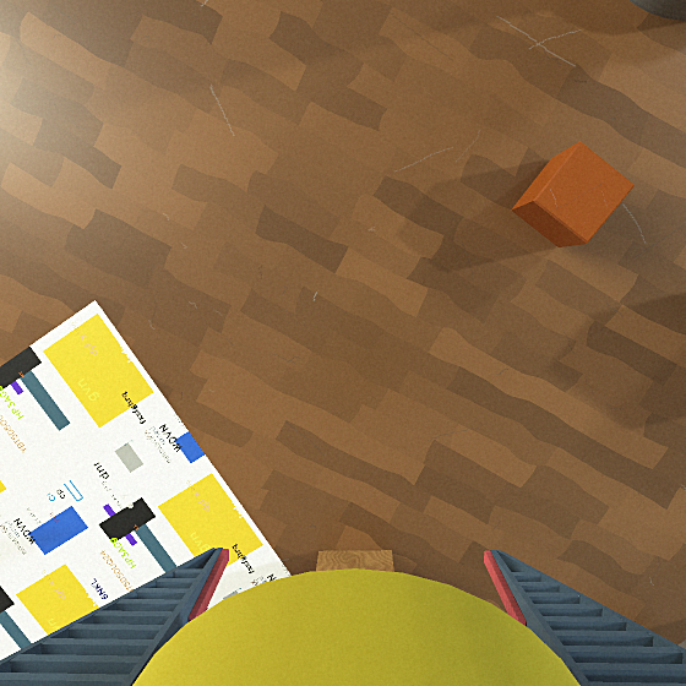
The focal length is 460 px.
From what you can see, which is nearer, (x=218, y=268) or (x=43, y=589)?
(x=218, y=268)

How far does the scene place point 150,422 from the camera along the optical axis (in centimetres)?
24.2

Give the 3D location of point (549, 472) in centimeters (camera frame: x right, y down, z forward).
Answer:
(10.8, 6.8, 23.9)

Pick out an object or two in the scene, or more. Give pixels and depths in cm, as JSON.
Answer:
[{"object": "cube", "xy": [572, 196], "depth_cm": 19.0}]

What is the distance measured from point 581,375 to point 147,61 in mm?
261

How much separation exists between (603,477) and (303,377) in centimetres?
16.5

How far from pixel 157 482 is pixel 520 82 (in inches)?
10.66

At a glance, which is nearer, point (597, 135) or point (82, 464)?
point (597, 135)

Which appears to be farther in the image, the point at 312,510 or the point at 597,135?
the point at 312,510

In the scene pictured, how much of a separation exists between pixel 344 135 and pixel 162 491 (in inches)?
8.20

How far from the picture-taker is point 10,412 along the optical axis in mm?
244

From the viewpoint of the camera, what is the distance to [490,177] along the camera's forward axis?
0.218m

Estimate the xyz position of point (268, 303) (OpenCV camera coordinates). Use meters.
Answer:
(-0.038, -0.020, 0.231)

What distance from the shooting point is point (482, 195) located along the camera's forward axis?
219 mm

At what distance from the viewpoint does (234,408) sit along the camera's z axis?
0.240 metres

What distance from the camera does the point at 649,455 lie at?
23.5cm

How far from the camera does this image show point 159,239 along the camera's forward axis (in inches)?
8.98

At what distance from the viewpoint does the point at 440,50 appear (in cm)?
21.0
